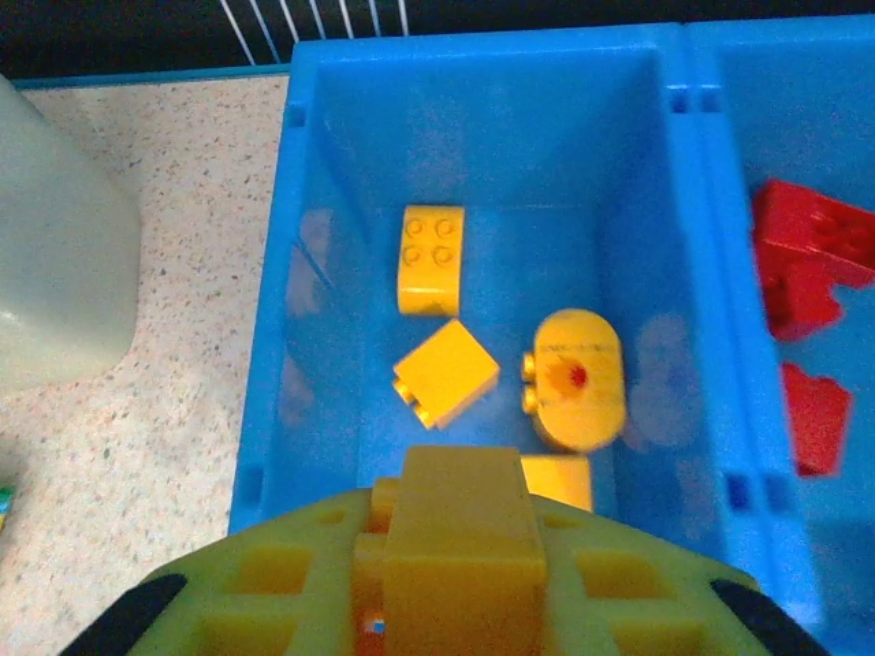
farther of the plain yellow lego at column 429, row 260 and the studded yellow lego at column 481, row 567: plain yellow lego
